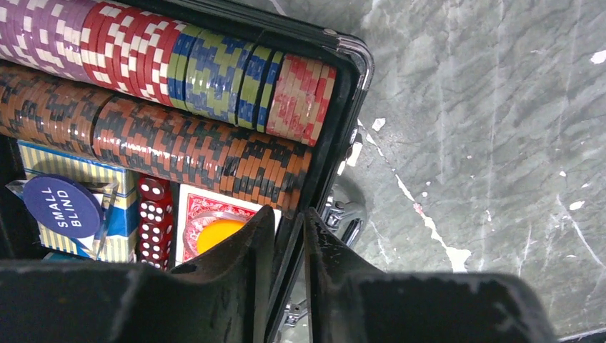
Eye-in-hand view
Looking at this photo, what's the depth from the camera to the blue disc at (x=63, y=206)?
around 18.8 centimeters
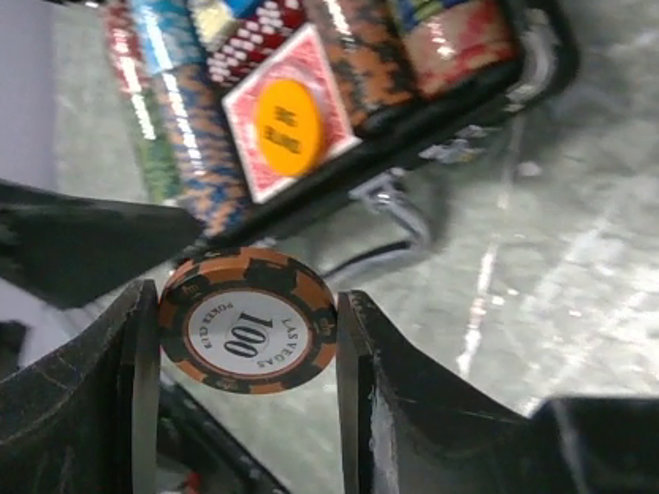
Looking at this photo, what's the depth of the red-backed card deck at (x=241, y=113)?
around 38.1 centimeters
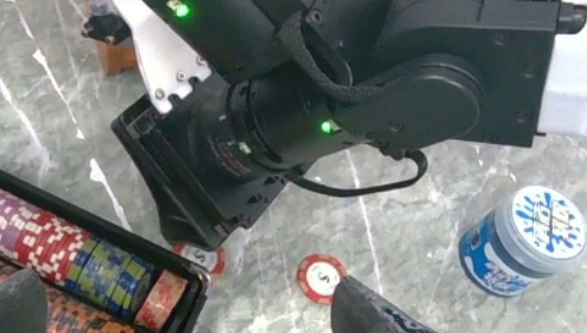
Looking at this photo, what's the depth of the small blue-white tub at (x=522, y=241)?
around 46.1 centimeters
